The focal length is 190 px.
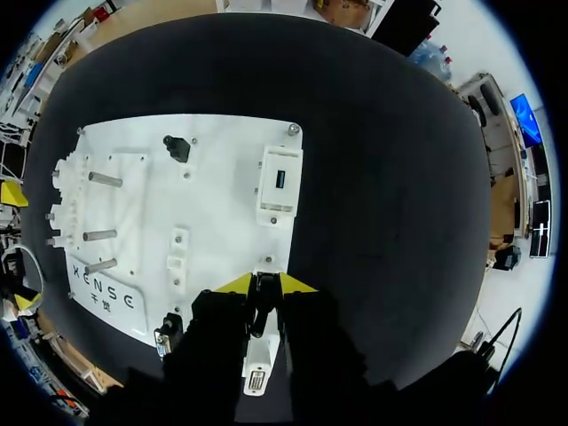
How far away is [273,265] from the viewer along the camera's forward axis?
14.6 cm

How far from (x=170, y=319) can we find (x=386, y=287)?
8.34 inches

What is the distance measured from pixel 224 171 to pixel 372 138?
148 mm

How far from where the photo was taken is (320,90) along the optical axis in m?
0.163

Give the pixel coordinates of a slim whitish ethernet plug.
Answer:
(258, 359)

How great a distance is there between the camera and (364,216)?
161 millimetres

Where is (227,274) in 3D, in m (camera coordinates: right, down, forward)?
(-0.038, 0.055, 0.144)

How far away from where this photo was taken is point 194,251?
0.143 meters

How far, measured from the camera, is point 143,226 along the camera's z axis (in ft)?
0.461

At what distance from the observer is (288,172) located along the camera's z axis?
130mm

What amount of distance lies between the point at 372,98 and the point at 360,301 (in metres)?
0.219

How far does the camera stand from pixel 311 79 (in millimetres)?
163

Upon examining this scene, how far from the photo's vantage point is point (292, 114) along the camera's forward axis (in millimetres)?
160

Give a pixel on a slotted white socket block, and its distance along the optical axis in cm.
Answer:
(280, 184), 13.0 cm

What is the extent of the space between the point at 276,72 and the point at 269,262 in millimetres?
188

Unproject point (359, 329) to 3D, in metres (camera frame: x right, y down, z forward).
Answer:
(0.092, 0.131, 0.156)

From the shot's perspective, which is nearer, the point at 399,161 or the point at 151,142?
the point at 151,142
